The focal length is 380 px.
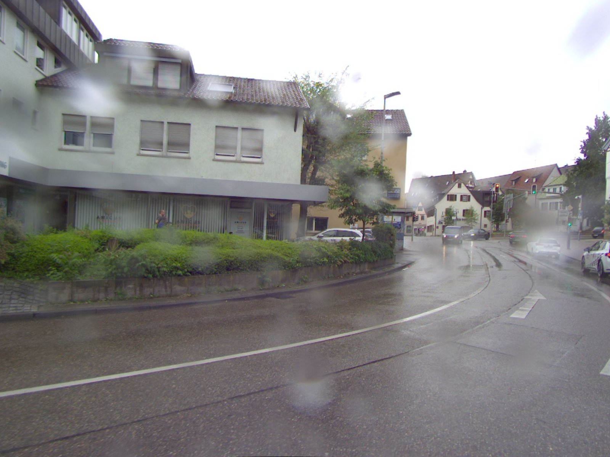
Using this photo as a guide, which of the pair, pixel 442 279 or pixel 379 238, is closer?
pixel 442 279

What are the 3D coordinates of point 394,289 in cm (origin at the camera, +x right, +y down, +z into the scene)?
(248, 164, 1062)

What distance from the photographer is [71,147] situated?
15.6m

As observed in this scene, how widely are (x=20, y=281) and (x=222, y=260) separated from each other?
4.23m

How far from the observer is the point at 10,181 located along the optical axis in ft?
46.3

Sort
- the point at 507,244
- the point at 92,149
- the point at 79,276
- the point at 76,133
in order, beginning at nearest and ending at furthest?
the point at 79,276
the point at 92,149
the point at 76,133
the point at 507,244

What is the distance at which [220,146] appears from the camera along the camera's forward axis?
1678 cm

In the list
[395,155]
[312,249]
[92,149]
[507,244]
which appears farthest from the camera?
[507,244]

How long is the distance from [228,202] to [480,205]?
2825 inches

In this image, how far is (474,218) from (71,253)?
264 ft

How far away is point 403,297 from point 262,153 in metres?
10.2

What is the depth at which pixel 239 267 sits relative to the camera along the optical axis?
981cm

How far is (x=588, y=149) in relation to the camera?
204 ft

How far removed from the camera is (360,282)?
46.5ft

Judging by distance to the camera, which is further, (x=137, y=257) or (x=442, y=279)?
(x=442, y=279)

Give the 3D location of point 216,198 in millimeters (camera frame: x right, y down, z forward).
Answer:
(-4078, -1349, 17095)

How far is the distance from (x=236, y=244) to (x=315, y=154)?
1292cm

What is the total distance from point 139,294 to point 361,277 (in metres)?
7.54

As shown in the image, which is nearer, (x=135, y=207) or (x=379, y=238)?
(x=135, y=207)

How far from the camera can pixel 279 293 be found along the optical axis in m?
10.5

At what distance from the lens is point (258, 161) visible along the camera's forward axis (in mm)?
17009

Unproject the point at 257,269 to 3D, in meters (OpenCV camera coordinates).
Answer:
(-1.30, 1.05, 10.08)

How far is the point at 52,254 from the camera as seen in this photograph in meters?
7.23
